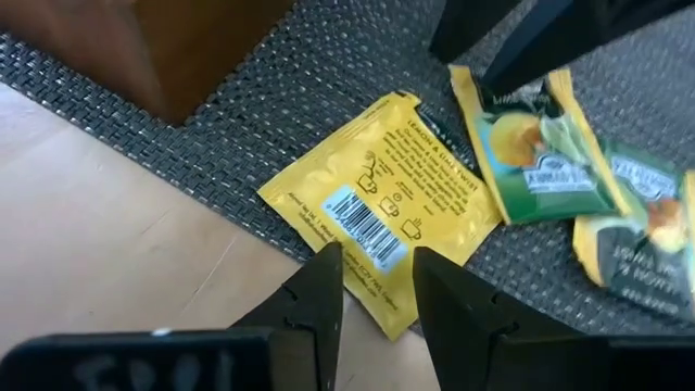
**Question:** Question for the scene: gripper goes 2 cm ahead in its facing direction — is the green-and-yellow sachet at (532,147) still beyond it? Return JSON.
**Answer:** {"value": true}

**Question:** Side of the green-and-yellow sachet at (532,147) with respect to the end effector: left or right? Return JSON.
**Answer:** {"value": "right"}

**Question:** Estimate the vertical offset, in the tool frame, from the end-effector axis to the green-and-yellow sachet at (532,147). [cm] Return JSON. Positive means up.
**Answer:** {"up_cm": 2.6}

